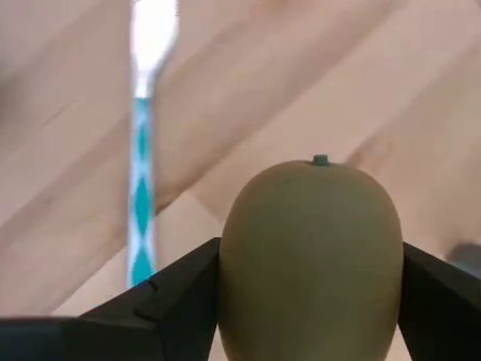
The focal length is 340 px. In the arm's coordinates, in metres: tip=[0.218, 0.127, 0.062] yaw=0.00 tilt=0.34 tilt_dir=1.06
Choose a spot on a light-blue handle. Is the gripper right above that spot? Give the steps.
Light-blue handle: pixel (141, 195)
Where the gripper would land: (312, 250)
Gap right in the picture: about -0.066 m
Gap up in the picture: about 0.013 m
Picture right, in the arm's axes = (cos(yaw), sin(yaw)) = (cos(0.00), sin(0.00)) = (1.000, 0.000)
Picture up, in the arm's axes = (-sin(yaw), cos(yaw)) = (0.000, 1.000)
Move = gap right * picture right + gap up * picture up = -0.066 * (1.000, 0.000) + 0.013 * (0.000, 1.000) = (-0.066, 0.013) m
Goal = tip + move = (0.218, 0.127) + (-0.066, 0.013) = (0.152, 0.140) m
Distance to move = sqrt((-0.066)^2 + 0.013^2) = 0.067 m
Lined up (within 0.02 m)? 0.067 >= 0.02, so no
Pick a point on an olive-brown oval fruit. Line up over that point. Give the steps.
Olive-brown oval fruit: pixel (314, 257)
Where the gripper would land: (312, 250)
Gap right in the picture: about -0.008 m
Gap up in the picture: about 0.006 m, ignoring height (the point only appears below the landing spot because of the viewpoint)
Picture right, in the arm's axes = (cos(yaw), sin(yaw)) = (cos(0.00), sin(0.00)) = (1.000, 0.000)
Picture up, in the arm's axes = (-sin(yaw), cos(yaw)) = (0.000, 1.000)
Move = gap right * picture right + gap up * picture up = -0.008 * (1.000, 0.000) + 0.006 * (0.000, 1.000) = (-0.008, 0.006) m
Goal = tip + move = (0.218, 0.127) + (-0.008, 0.006) = (0.210, 0.133) m
Distance to move = sqrt((-0.008)^2 + 0.006^2) = 0.010 m
Lined up before the move (within 0.02 m)? 0.010 < 0.02, so yes
